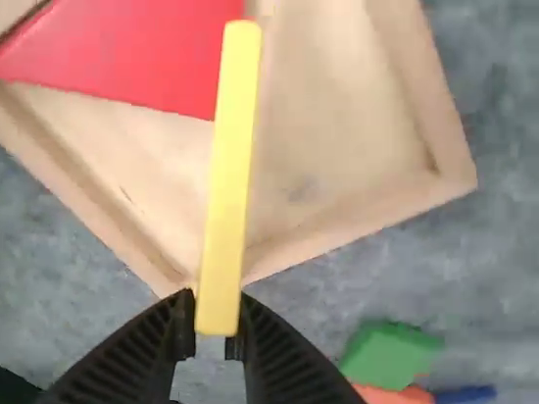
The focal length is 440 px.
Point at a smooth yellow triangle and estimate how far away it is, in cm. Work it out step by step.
Pixel: (230, 164)
Edges: (215, 334), (241, 20)
Size in the image = √((241 - 215)² + (334 - 20)²) = 315 px
Actual size ≈ 8.5 cm
Depth = focal length × actual size / size in the image = 440 × 8.5 / 315 = 11.9 cm
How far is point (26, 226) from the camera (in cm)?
18.3
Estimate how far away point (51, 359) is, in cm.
23.6
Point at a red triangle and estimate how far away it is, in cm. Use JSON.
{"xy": [145, 53], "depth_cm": 13.1}
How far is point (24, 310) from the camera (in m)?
0.214
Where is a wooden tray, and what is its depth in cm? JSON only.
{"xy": [361, 146], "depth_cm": 15.2}
